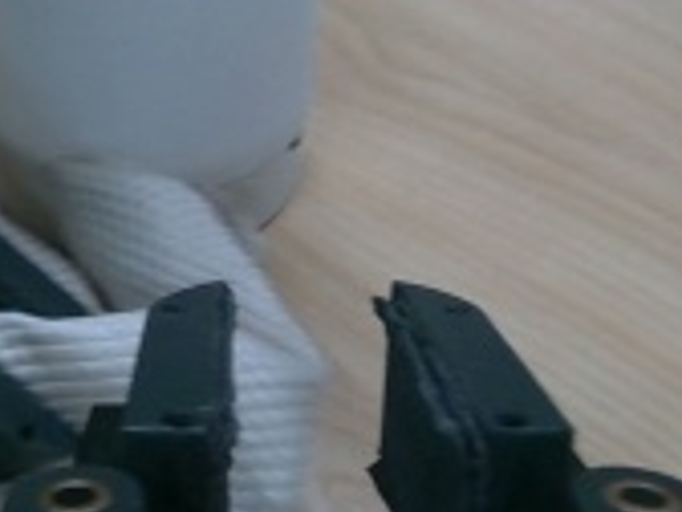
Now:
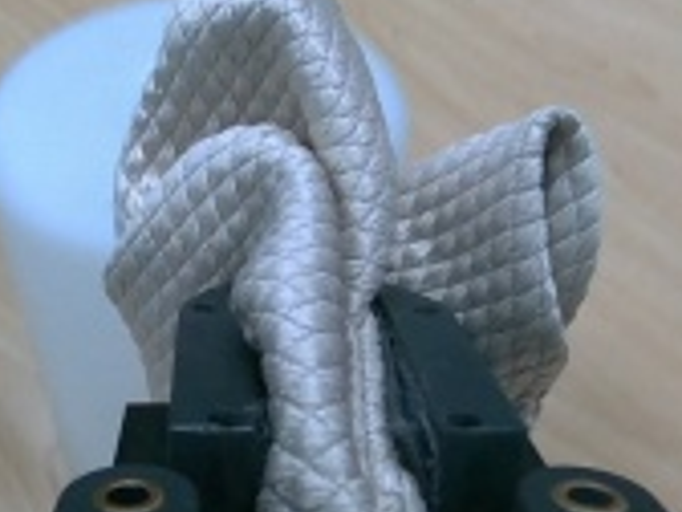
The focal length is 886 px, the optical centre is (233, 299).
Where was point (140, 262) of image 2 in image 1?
moved
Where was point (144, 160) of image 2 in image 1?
moved
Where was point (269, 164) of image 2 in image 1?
moved
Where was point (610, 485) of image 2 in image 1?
on the gripper
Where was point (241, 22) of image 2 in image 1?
moved
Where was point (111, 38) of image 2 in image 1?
out of view
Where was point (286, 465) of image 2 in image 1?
moved
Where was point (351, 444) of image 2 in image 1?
moved
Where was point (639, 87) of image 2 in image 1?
out of view
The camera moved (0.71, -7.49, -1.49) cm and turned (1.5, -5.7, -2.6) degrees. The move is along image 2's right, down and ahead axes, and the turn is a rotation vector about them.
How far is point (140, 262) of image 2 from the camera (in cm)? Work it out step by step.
In image 1: it moved, so can't triangulate
Depth ~ 11.3 cm
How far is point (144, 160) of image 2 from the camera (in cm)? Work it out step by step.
In image 1: it moved, so can't triangulate
Depth ~ 12.6 cm
